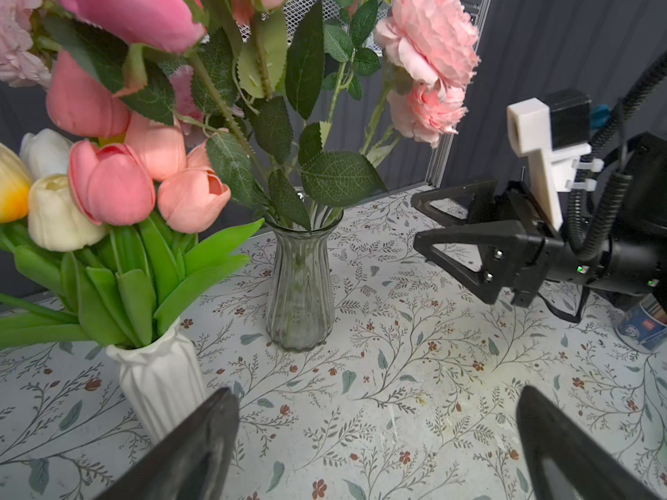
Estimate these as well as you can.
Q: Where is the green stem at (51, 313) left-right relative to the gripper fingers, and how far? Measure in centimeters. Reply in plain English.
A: Measured sideways from the fingers, the position of the green stem at (51, 313) is 20.9cm left.
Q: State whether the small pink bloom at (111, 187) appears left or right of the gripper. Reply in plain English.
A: Relative to the end effector, the small pink bloom at (111, 187) falls on the left.
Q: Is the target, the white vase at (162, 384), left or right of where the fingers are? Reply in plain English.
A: To grasp the white vase at (162, 384), the jaws have to slide left.
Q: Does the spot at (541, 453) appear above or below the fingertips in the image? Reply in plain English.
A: In the image, the spot at (541, 453) is below the fingertips.
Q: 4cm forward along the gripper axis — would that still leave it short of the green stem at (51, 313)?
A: Yes
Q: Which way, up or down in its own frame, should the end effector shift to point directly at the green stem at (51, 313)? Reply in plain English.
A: In gripper coordinates, pointing straight at the green stem at (51, 313) requires the gripper to move down.
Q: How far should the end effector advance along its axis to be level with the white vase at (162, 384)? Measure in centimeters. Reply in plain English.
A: The remaining forward travel before the fingers are even with the white vase at (162, 384) is 11.2cm.
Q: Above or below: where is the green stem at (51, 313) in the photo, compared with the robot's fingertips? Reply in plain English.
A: The green stem at (51, 313) appears above the robot's fingertips in the photo.
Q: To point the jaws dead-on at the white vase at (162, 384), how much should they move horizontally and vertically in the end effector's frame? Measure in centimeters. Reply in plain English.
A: To center the white vase at (162, 384) on the tool axis, the gripper moves 18.1cm left and 13.9cm down.
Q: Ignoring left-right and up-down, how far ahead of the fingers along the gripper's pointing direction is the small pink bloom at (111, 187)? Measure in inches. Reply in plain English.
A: Only counting the approach direction, the small pink bloom at (111, 187) is forward of the fingertip plane by 3.5in.
